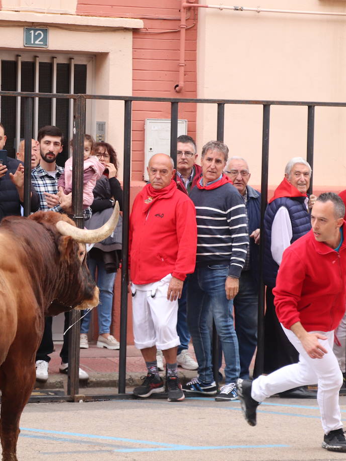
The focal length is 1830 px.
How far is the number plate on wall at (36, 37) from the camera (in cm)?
2032.8
